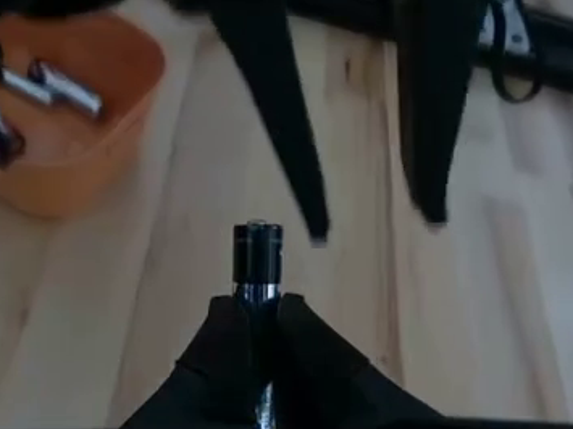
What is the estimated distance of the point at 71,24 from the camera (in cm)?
27.1

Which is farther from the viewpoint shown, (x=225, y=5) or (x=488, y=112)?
(x=488, y=112)

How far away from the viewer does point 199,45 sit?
35.8cm

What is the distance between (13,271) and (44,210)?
33 mm

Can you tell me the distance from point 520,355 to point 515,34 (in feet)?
0.842

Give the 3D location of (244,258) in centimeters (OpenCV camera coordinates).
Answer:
(-0.9, 0.9, 10.7)

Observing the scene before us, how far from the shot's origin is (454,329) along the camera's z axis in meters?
0.300

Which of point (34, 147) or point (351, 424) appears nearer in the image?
point (351, 424)

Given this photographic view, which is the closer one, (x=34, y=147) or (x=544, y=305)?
(x=34, y=147)

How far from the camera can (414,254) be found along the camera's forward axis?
0.320 meters

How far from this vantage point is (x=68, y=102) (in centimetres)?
28.5

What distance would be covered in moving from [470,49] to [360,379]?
7.6 centimetres

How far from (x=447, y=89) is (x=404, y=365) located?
19.2 centimetres

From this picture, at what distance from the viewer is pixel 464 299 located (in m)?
0.314

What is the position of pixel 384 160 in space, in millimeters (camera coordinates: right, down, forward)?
(61, -34, 354)

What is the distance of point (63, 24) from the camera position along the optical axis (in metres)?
0.273

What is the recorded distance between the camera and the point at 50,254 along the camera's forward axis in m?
0.244

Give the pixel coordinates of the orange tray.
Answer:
[102,131]
